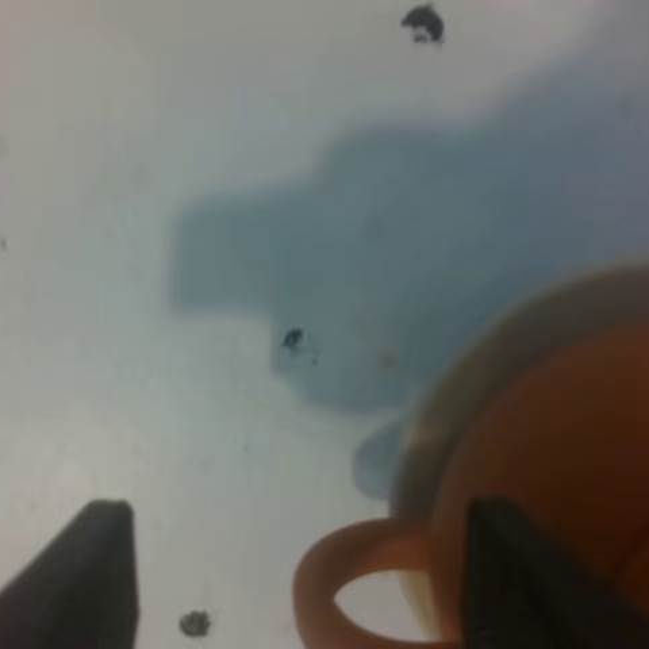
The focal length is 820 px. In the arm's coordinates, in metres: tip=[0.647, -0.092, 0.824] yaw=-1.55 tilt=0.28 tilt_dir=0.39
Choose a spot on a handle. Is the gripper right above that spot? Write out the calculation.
Handle: at (357, 550)
Going straight down, the gripper lands at: (302, 423)
Offset right in the picture ≈ 0.012 m
Offset up in the picture ≈ -0.025 m
Picture right, in the arm's axes = (cos(yaw), sin(yaw)) = (cos(-1.55), sin(-1.55)) = (0.021, -1.000)
Picture up, in the arm's axes = (-sin(yaw), cos(yaw)) = (1.000, 0.021)
Move = offset right · picture right + offset up · picture up = 0.012 · (0.021, -1.000) + (-0.025) · (1.000, 0.021) = (-0.025, -0.013) m
New position = tip + move = (0.647, -0.092) + (-0.025, -0.013) = (0.622, -0.105) m
Distance to move = √((-0.025)² + (-0.013)²) = 0.028 m
Lined up (within 0.02 m)? 0.028 ≥ 0.02, so no
